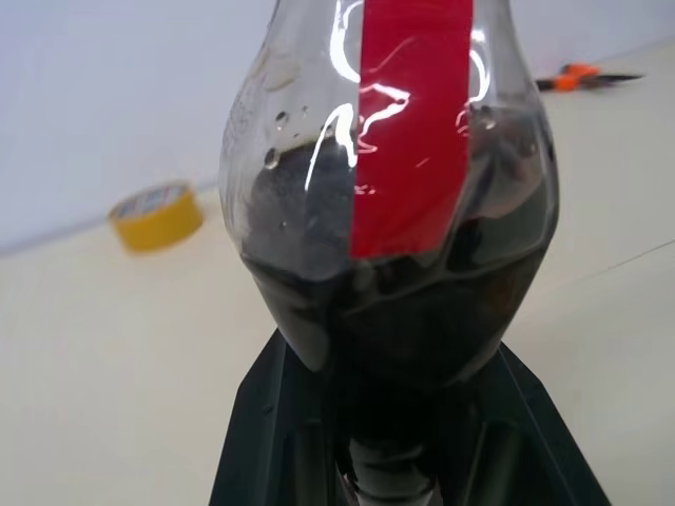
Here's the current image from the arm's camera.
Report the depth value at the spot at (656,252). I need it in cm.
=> 24.6 cm
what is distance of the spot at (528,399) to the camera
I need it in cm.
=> 6.5 cm
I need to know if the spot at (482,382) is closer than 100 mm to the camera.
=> yes
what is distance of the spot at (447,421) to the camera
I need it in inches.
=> 2.6 in
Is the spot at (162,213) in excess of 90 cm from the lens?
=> no
